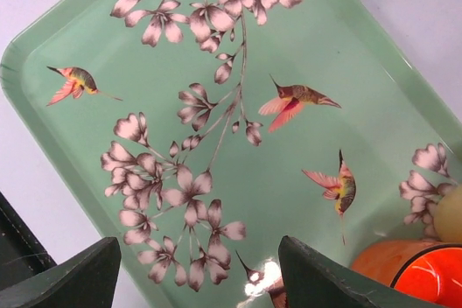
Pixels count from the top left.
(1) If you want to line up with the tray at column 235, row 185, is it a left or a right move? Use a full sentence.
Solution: To line up with the tray at column 235, row 185, the gripper must shift right.
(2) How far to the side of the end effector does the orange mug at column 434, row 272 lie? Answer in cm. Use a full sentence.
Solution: Relative to the jaws, the side-to-side position of the orange mug at column 434, row 272 is 19.9 centimeters to the right.
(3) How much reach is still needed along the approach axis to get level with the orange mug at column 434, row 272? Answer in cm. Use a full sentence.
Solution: Ignoring sideways offset, the orange mug at column 434, row 272 is ahead of the fingertips along the tool axis by 5.6 centimeters.
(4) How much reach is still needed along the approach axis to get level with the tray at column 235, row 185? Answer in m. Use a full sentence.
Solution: The approach-axis offset between the TCP and the tray at column 235, row 185 is 0.130 meters.
